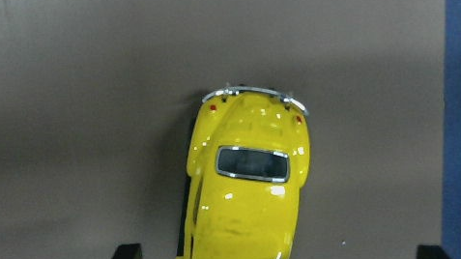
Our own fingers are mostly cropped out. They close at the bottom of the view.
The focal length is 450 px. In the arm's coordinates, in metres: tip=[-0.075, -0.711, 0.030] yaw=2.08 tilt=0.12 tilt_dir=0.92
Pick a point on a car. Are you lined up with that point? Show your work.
Car: at (249, 151)
Where the gripper would land: (274, 255)
Gap right in the picture ≈ -0.009 m
Gap up in the picture ≈ 0.039 m
Picture right, in the arm's axes = (cos(yaw), sin(yaw)) = (cos(2.08), sin(2.08)) = (-0.487, 0.873)
Picture up, in the arm's axes = (-sin(yaw), cos(yaw)) = (-0.873, -0.487)
Move = gap right × picture right + gap up × picture up = -0.009 × (-0.487, 0.873) + 0.039 × (-0.873, -0.487) = (-0.030, -0.027) m
Target = tip + move = (-0.075, -0.711) + (-0.030, -0.027) = (-0.105, -0.738) m
Distance to move = √((-0.030)² + (-0.027)²) = 0.040 m
Lined up (within 0.02 m)? 0.040 ≥ 0.02, so no
